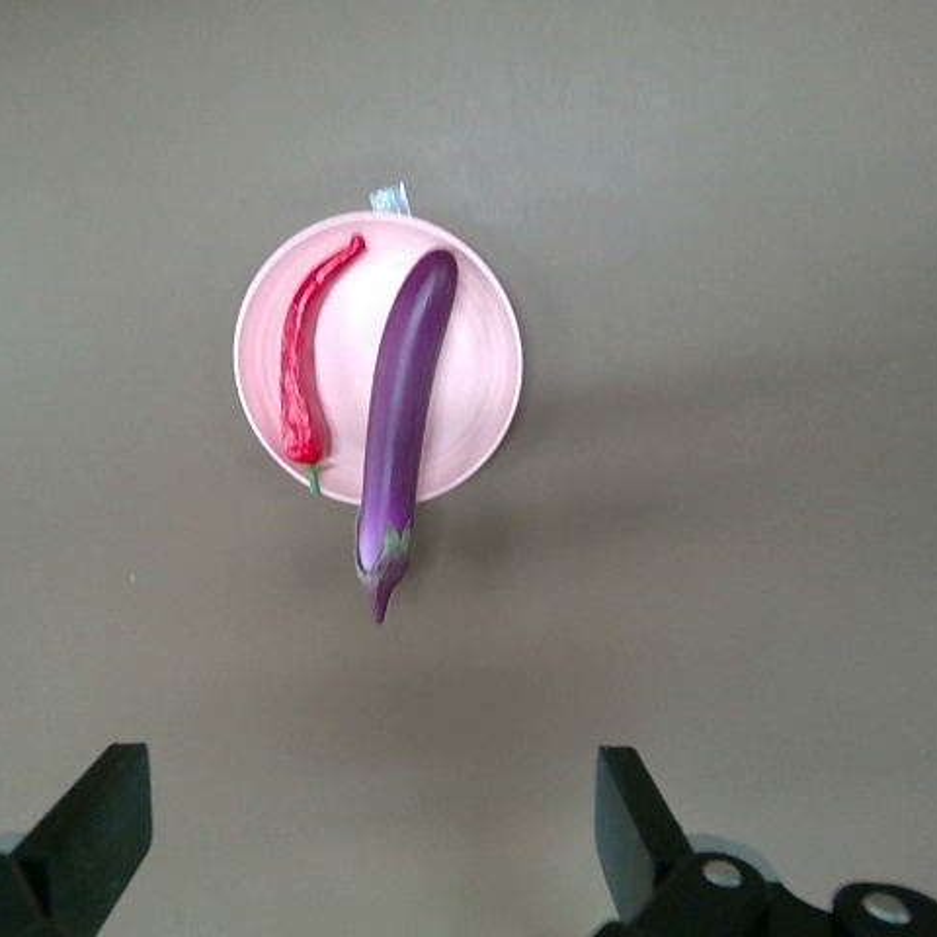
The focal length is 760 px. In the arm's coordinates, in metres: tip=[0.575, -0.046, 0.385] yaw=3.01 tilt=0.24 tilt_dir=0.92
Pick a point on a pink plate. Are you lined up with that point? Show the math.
Pink plate: at (481, 360)
Spot straight below the gripper: (473, 405)
Error right in the image: about 0.005 m
Error up in the image: about 0.031 m
Image right, in the arm's axes = (cos(yaw), sin(yaw)) = (cos(3.01), sin(3.01)) = (-0.991, 0.131)
Image up, in the arm's axes = (-sin(yaw), cos(yaw)) = (-0.131, -0.991)
Move = error right * image right + error up * image up = 0.005 * (-0.991, 0.131) + 0.031 * (-0.131, -0.991) = (-0.009, -0.030) m
New position = tip + move = (0.575, -0.046) + (-0.009, -0.030) = (0.566, -0.076) m
Distance to move = sqrt((-0.009)^2 + (-0.030)^2) = 0.031 m
Lined up (within 0.02 m)? 0.031 >= 0.02, so no
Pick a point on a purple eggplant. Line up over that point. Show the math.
Purple eggplant: at (410, 342)
Spot straight below the gripper: (473, 405)
Error right in the image: about -0.039 m
Error up in the image: about 0.047 m
Image right, in the arm's axes = (cos(yaw), sin(yaw)) = (cos(3.01), sin(3.01)) = (-0.991, 0.131)
Image up, in the arm's axes = (-sin(yaw), cos(yaw)) = (-0.131, -0.991)
Move = error right * image right + error up * image up = -0.039 * (-0.991, 0.131) + 0.047 * (-0.131, -0.991) = (0.032, -0.052) m
New position = tip + move = (0.575, -0.046) + (0.032, -0.052) = (0.607, -0.098) m
Distance to move = sqrt(0.032^2 + (-0.052)^2) = 0.061 m
Lined up already (within 0.02 m)? 0.061 >= 0.02, so no
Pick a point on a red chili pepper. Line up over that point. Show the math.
Red chili pepper: at (307, 430)
Spot straight below the gripper: (473, 405)
Error right in the image: about -0.114 m
Error up in the image: about -0.014 m
Image right, in the arm's axes = (cos(yaw), sin(yaw)) = (cos(3.01), sin(3.01)) = (-0.991, 0.131)
Image up, in the arm's axes = (-sin(yaw), cos(yaw)) = (-0.131, -0.991)
Move = error right * image right + error up * image up = -0.114 * (-0.991, 0.131) + (-0.014) * (-0.131, -0.991) = (0.115, -0.001) m
New position = tip + move = (0.575, -0.046) + (0.115, -0.001) = (0.690, -0.047) m
Distance to move = sqrt(0.115^2 + (-0.001)^2) = 0.115 m
Lined up already (within 0.02 m)? 0.115 >= 0.02, so no
